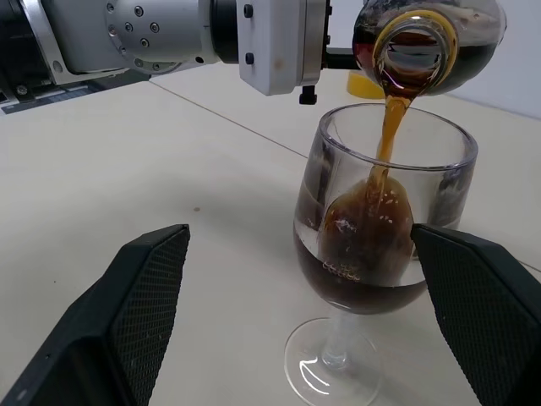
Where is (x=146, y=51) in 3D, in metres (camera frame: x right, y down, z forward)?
(-0.076, -0.095, 0.207)

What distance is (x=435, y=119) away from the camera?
0.503 ft

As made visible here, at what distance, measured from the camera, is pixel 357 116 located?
0.155 m

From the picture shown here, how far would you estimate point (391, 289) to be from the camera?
0.462 ft

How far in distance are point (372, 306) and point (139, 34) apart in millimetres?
202

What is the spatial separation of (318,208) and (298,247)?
2.6cm

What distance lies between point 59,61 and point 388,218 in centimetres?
22.1

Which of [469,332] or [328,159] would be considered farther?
[328,159]

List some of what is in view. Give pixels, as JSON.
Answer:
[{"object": "glass", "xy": [380, 245]}]

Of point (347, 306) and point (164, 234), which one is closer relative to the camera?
point (164, 234)

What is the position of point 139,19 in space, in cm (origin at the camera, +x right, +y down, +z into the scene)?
(-7.6, -10.9, 19.6)

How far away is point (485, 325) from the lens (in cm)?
6.8

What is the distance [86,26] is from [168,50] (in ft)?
0.177

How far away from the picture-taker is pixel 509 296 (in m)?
0.062

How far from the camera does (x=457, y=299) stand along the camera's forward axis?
0.260 feet

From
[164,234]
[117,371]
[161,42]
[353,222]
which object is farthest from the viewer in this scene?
[161,42]

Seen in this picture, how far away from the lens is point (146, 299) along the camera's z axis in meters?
0.069

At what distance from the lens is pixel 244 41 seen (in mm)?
166
